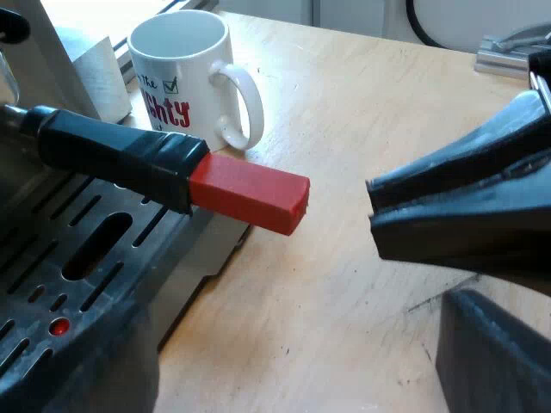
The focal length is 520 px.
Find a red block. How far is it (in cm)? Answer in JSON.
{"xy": [250, 194], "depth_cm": 20.3}
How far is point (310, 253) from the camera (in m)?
0.378
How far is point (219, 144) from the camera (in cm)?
46.1
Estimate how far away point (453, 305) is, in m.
0.110
